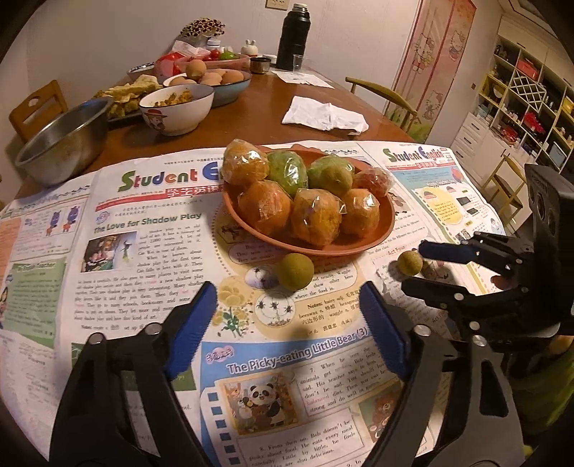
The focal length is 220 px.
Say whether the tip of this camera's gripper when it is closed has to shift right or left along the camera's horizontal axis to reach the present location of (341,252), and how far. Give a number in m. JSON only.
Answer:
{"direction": "right", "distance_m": 0.039}

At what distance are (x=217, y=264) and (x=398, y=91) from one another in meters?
1.902

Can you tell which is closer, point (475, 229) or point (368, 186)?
point (368, 186)

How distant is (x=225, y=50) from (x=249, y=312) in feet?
2.993

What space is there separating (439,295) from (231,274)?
0.152 m

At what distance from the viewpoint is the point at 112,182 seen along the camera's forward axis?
0.617 feet

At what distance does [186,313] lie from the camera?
0.266ft

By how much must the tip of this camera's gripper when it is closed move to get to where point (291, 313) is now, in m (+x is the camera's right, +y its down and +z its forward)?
(0.004, 0.023, 0.015)

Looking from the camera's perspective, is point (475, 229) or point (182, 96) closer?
point (475, 229)

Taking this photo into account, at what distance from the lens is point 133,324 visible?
0.116 meters

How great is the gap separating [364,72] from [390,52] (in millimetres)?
297

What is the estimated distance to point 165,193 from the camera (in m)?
0.193

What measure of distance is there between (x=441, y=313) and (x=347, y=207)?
0.442 feet

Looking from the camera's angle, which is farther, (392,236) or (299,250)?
(392,236)

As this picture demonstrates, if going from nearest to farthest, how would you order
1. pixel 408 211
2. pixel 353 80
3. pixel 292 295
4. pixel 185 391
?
pixel 185 391 < pixel 292 295 < pixel 408 211 < pixel 353 80

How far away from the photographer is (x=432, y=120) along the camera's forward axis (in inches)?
68.56

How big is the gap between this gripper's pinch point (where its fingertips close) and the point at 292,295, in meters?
0.028

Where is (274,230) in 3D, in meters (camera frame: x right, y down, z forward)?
(-0.009, 0.000, 0.164)

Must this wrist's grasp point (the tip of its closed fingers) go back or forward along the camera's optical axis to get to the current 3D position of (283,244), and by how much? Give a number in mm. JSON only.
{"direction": "forward", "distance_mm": 19}

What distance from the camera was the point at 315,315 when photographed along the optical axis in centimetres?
14.7

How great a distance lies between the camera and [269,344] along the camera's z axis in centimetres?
12.9

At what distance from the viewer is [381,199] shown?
0.683 feet

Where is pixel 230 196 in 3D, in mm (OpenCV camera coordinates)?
(-44, -26, 170)

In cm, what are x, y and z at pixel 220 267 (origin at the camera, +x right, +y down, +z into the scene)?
(-5.0, 2.8, 15.8)

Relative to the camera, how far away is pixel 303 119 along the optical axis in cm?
35.7

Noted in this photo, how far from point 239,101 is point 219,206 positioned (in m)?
0.310

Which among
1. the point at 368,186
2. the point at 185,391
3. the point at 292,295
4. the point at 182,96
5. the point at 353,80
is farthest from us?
the point at 353,80
